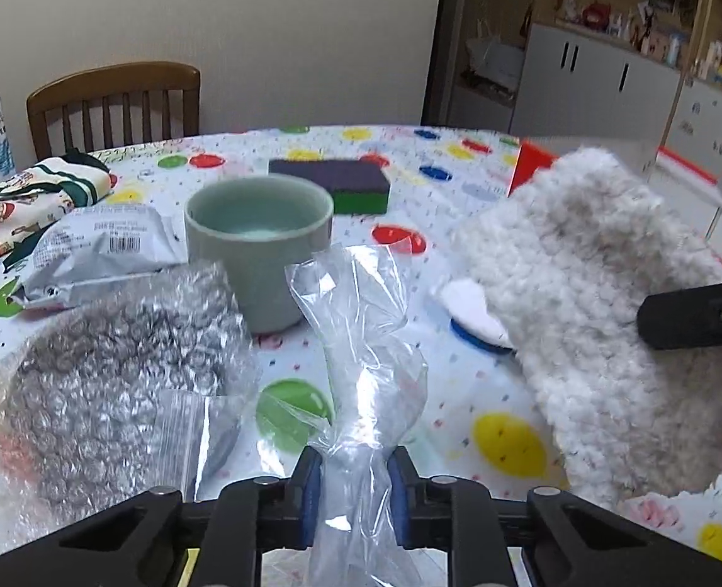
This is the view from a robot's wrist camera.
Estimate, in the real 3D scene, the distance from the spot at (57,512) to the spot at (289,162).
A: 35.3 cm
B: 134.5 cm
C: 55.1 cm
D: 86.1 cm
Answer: A
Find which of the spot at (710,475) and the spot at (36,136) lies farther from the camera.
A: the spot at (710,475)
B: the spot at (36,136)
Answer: B
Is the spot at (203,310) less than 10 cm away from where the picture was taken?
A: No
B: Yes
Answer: A
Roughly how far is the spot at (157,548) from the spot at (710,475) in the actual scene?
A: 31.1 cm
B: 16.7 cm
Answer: B
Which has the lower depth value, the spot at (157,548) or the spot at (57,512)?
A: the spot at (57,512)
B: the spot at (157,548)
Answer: B
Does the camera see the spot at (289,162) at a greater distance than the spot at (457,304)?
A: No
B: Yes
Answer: B
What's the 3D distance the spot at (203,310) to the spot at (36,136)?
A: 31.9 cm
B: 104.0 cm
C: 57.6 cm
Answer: B
